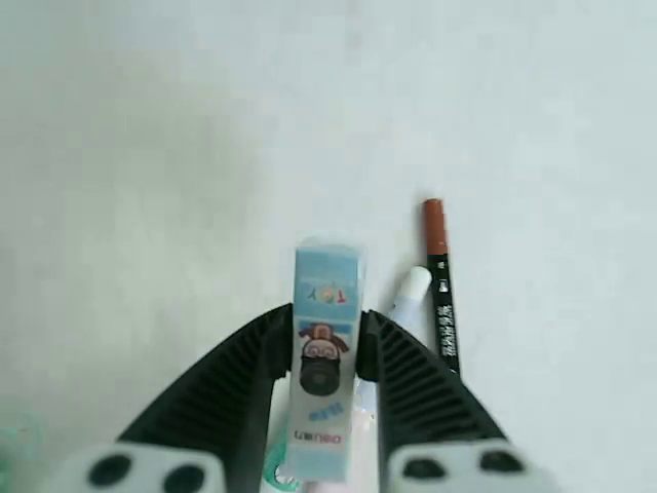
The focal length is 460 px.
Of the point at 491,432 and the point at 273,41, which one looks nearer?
the point at 491,432

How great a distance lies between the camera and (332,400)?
0.133 meters

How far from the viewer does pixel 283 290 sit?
21.7 cm

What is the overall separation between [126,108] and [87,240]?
6.1cm

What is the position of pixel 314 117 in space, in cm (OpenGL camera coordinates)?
(-1.1, 5.8, -20.6)

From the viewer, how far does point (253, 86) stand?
203mm

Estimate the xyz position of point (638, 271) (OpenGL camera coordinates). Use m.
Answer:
(0.146, -0.012, -0.227)

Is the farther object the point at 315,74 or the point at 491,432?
the point at 315,74

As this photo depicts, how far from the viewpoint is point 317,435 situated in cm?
13.7

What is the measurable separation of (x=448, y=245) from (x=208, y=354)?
0.136 m

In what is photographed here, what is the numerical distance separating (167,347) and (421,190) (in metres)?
0.139

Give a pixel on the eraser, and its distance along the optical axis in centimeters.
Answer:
[329, 278], 12.8 centimeters

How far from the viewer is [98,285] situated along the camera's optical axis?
210 mm

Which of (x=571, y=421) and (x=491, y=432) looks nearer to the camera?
(x=491, y=432)

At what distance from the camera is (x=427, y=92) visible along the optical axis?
0.683 ft

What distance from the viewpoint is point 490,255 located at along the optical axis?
0.221 m

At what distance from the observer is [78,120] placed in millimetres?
200

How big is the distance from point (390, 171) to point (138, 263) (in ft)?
0.402

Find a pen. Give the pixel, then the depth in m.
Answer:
[440,282], 0.214 m
